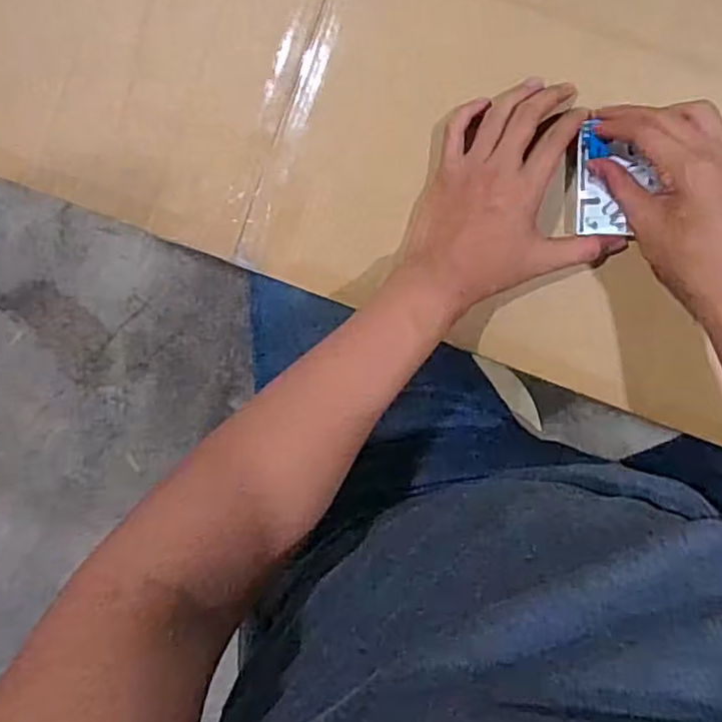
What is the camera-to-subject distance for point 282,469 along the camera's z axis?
1.225 feet

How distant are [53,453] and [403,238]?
1.176 metres

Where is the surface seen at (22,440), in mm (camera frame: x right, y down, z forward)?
(-688, 138, 1444)

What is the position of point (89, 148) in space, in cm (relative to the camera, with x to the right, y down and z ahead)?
(-22.5, -18.0, 52.8)

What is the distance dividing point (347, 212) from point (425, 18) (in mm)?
165

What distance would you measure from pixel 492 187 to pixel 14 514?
139.2 cm

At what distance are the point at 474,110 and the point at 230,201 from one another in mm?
208

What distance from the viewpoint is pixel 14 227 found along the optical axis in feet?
4.358

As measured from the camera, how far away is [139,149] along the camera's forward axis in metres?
0.526

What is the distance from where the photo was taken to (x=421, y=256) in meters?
0.463

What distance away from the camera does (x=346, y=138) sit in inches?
19.60

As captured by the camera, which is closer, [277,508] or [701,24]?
[277,508]

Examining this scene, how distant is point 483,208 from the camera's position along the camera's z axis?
435 millimetres

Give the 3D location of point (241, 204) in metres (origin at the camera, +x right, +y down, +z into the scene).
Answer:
(-0.095, -0.130, 0.515)

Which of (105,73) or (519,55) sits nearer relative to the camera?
(519,55)

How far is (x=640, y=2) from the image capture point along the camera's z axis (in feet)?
1.431

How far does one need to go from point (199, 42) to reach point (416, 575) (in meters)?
0.420

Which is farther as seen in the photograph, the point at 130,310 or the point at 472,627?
the point at 130,310

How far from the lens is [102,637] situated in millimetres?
305

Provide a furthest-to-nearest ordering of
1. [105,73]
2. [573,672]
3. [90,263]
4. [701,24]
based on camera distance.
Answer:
1. [90,263]
2. [105,73]
3. [701,24]
4. [573,672]

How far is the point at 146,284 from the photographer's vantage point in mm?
1291

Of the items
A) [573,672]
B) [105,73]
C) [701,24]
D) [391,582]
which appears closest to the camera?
[573,672]

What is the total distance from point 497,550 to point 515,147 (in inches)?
10.44
